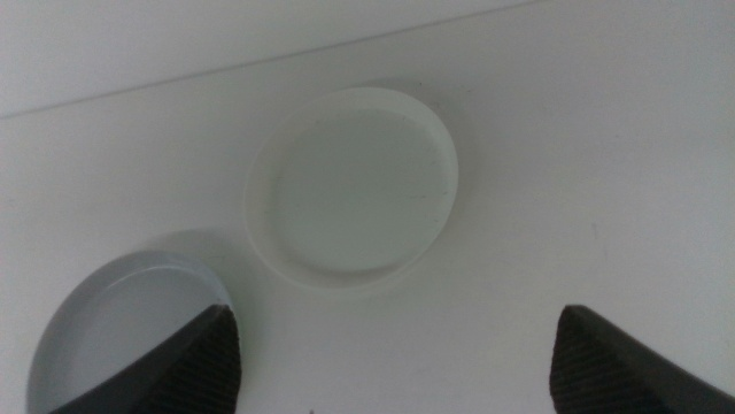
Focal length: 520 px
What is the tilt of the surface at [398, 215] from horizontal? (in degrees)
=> 1 deg.
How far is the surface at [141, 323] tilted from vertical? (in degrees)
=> 90 deg.
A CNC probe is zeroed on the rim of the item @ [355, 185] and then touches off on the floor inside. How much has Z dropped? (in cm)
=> 1.3 cm.
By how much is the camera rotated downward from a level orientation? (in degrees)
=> 61 deg.
